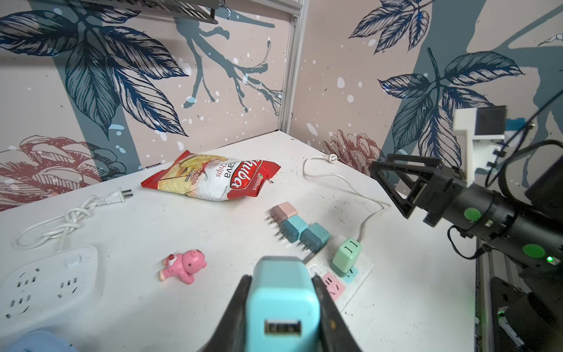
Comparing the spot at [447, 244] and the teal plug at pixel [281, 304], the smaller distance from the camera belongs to the teal plug at pixel [281, 304].
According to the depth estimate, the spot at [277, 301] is 6.7 centimeters from the camera.
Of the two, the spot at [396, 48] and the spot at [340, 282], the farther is the spot at [396, 48].
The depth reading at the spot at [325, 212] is 48.7 centimeters.
